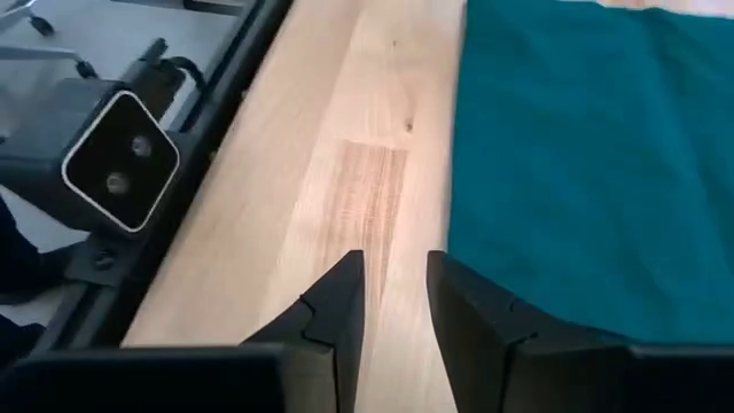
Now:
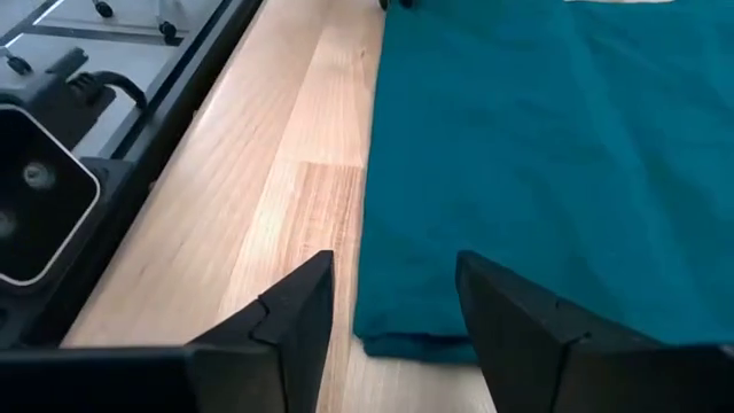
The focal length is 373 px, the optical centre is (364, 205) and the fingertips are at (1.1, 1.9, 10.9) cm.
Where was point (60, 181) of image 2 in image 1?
[153, 151]
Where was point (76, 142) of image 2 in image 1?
[159, 119]
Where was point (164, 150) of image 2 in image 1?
[223, 125]
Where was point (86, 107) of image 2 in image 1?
[165, 88]
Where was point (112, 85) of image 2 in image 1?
[182, 68]
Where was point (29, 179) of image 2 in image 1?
[135, 149]
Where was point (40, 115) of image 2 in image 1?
[138, 97]
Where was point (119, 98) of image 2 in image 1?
[187, 79]
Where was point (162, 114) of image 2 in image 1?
[219, 93]
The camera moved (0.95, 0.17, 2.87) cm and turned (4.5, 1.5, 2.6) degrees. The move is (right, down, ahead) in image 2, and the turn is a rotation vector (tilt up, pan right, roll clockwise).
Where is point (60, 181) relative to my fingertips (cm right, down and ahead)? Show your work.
Match in image 1: (153, 151)
Lens distortion: small
With the camera's turn undone = (153, 151) rotated by (-4.5, -1.5, -2.6) degrees = (140, 190)
Shift in x = 140 - 60 = 80 px
Pixels from centre = 140 - 364 = -224 px
Depth = (focal length · move right - pixels from centre · move ahead) / shift = (373 · 0.95 - (-224) · 2.87) / 80 = (354.35 - (-642.88)) / 80 = 997.23 / 80 = 12.5 cm
Right of the camera = (x - centre x) · depth / focal length = (60 - 364) · 12.5 / 373 = -10.2 cm
Down from the camera = (y - centre y) · depth / focal length = (181 - 205) · 12.5 / 373 = -0.8 cm
From the fingertips = (right, down, depth) - fingertips = (-10.2, -0.8, 12.5) - (1.1, 1.9, 10.9) = (-11.3, -2.7, 1.6) cm
Between the fingers? no
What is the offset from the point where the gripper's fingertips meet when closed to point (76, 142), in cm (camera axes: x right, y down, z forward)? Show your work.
Match in image 1: (159, 119)
Lens distortion: small
With the camera's turn undone = (159, 119) rotated by (-4.5, -1.5, -2.6) degrees = (146, 158)
Shift in x = 146 - 76 = 70 px
Pixels from centre = 146 - 364 = -218 px
Depth = (focal length · move right - pixels from centre · move ahead) / shift = (373 · 0.95 - (-218) · 2.87) / 70 = (354.35 - (-625.66)) / 70 = 980.01 / 70 = 14.0 cm
Right of the camera ≈ -11.0 cm
Down from the camera ≈ -2.4 cm
From the fingertips = (right, down, depth) - fingertips = (-11.0, -2.4, 14.0) - (1.1, 1.9, 10.9) = (-12.1, -4.3, 3.1) cm
Between the fingers? no
